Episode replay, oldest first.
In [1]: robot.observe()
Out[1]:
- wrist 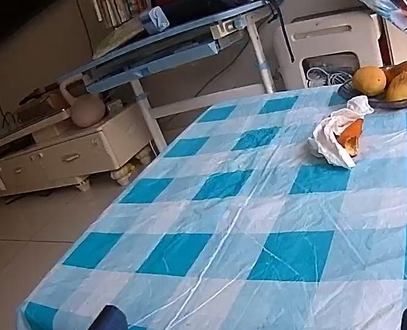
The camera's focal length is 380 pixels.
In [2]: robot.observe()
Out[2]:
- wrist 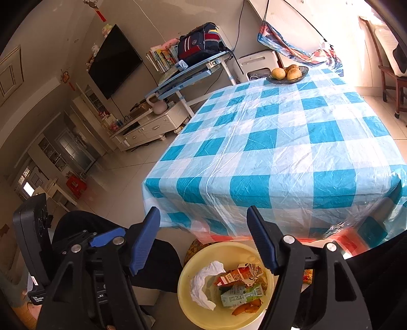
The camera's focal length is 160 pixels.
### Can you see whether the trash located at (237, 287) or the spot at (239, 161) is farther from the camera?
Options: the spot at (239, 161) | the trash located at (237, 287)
the trash located at (237, 287)

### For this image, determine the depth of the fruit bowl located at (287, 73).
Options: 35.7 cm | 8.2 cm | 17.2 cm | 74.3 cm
35.7 cm

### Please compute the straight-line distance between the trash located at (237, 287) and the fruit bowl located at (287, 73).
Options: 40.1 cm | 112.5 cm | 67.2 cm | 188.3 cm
67.2 cm

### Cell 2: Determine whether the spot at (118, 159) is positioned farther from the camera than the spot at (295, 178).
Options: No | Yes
Yes

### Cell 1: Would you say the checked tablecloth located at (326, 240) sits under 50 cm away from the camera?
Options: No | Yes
Yes

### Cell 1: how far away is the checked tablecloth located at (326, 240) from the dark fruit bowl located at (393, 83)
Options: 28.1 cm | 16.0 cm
28.1 cm

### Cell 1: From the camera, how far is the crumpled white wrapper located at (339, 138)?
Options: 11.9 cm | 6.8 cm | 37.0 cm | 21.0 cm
37.0 cm

